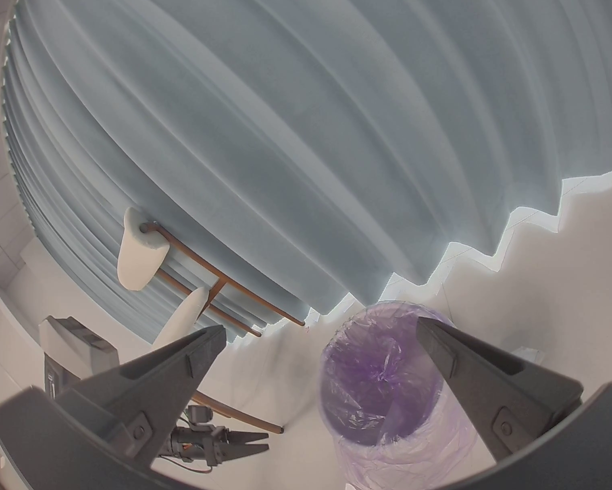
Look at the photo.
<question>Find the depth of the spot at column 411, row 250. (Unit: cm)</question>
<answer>approx. 47.2 centimetres</answer>
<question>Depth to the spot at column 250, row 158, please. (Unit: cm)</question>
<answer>approx. 44.2 centimetres</answer>
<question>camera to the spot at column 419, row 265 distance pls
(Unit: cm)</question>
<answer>approx. 49.1 centimetres</answer>
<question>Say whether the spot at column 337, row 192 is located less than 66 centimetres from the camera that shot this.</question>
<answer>yes</answer>
